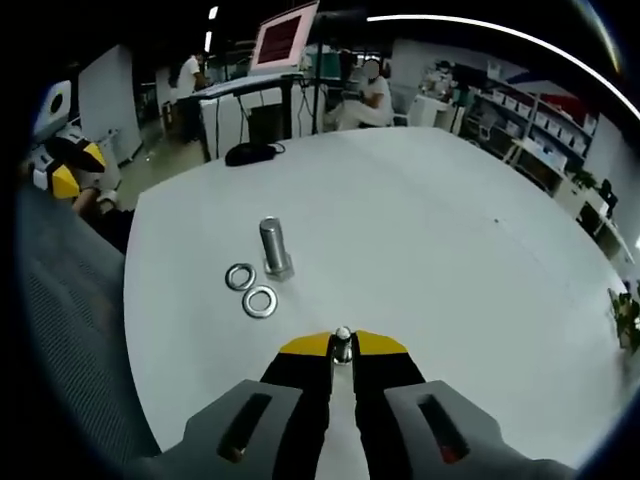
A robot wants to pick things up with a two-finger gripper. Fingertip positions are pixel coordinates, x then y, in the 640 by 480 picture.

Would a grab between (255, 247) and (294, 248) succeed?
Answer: Yes

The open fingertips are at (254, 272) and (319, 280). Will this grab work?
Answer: No

